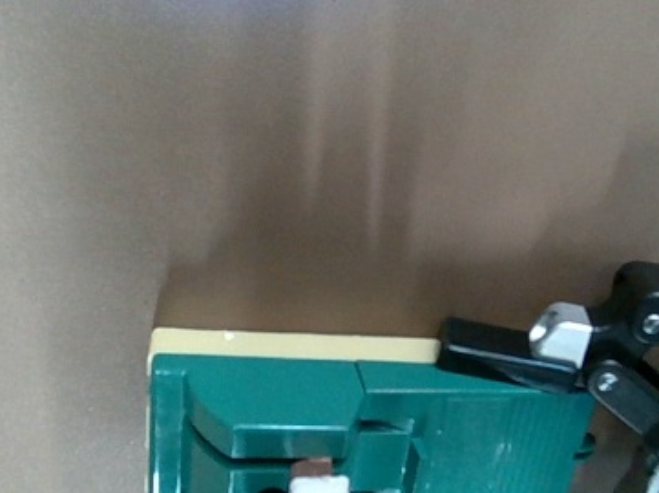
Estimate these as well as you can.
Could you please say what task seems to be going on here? Handling an object with a gripper
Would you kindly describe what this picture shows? A green plastic object with a cream edge is on a brownish-grey surface, with a black and silver jointed mechanical part at the right.
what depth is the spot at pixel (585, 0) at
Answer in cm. 17.6
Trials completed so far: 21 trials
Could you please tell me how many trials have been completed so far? 21 trials
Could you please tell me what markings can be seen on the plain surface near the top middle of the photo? There are pale, blurry vertical streaks that look like reflected light.
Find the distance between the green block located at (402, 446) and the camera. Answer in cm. 17.6
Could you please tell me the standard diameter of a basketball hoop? 18 inches (about 46 cm)
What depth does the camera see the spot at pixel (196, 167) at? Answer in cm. 17.6
